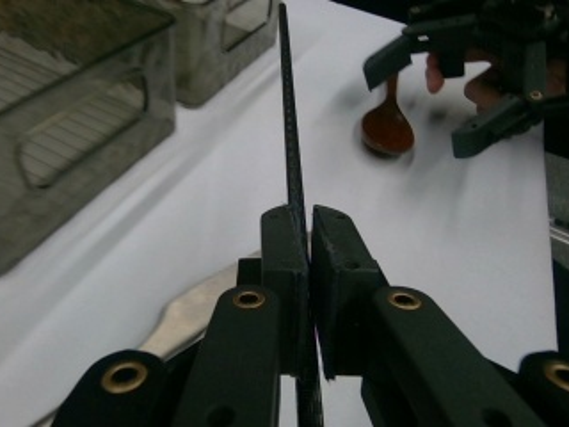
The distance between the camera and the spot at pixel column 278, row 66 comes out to 35.2 cm.
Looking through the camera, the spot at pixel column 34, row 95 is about 15.2 cm away.
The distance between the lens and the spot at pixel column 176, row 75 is 27.1 cm.
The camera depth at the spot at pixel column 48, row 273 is 18.4 cm.
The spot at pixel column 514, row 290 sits 22.9 cm from the camera.
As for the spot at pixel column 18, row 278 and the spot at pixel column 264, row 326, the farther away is the spot at pixel column 18, row 278.
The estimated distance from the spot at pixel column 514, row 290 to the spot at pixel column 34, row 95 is 26.5 cm.
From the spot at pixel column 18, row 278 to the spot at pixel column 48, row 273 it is 1.3 cm.
